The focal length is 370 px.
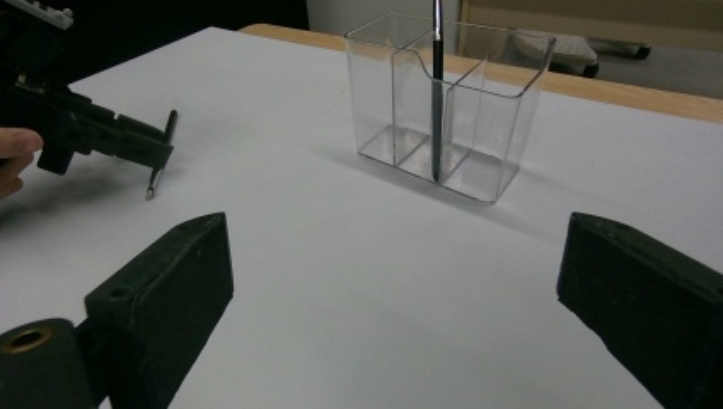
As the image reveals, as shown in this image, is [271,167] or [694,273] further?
[271,167]

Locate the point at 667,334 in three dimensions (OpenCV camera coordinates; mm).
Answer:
(57, 24, 68)

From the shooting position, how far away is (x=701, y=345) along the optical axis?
6.2 cm

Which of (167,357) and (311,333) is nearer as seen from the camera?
(167,357)

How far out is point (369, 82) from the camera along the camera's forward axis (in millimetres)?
267

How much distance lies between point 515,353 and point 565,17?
4.554 ft

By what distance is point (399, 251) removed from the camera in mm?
242

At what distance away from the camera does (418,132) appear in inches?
10.48

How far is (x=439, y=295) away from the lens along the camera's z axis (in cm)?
21.6

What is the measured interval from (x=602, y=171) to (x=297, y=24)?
1.611 m

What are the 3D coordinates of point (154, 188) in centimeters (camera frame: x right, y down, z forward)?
(-17.1, -1.4, 30.6)

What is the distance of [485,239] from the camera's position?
244mm

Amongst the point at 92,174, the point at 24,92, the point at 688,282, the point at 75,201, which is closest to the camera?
the point at 688,282

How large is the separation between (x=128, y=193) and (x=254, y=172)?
106 millimetres

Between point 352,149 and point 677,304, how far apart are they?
282 mm

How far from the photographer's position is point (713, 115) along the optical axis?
35.7 centimetres

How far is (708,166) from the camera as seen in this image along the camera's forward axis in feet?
0.923
